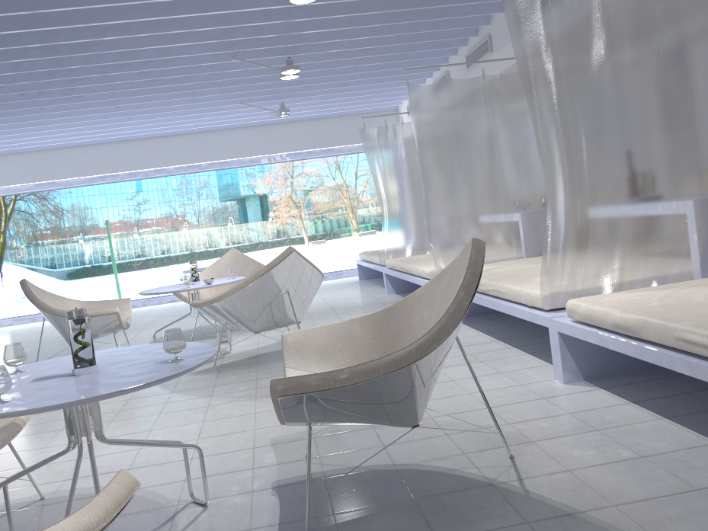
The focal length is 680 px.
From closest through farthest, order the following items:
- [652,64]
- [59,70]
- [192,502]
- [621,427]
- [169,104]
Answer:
[192,502], [621,427], [652,64], [59,70], [169,104]

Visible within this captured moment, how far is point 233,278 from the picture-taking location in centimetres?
536

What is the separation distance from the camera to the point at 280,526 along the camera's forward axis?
2014 mm

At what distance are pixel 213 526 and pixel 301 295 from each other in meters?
2.56

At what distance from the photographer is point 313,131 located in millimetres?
10119

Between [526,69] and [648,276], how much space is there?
1138 mm

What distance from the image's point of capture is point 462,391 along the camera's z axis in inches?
126

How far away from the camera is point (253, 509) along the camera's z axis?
2.16m

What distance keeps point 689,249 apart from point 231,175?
30.9 ft

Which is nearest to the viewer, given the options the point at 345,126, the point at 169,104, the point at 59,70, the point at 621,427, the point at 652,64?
the point at 621,427

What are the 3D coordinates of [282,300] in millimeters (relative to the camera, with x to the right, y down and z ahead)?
(-473, 231, 4457)

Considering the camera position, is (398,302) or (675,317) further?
(398,302)

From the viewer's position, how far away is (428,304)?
2428 mm

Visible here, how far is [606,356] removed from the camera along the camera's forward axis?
3.12 meters

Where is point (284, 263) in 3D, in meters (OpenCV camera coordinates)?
(-0.44, -0.02, 4.31)

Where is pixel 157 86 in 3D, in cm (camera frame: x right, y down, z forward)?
(-197, -180, 673)

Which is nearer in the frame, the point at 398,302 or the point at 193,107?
the point at 398,302

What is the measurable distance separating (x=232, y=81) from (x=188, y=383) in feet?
13.2

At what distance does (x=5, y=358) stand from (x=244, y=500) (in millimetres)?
881

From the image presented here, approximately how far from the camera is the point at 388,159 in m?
7.47

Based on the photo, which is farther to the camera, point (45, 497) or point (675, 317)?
point (45, 497)

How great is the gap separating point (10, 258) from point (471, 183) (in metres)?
9.00

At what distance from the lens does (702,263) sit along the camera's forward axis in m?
3.20
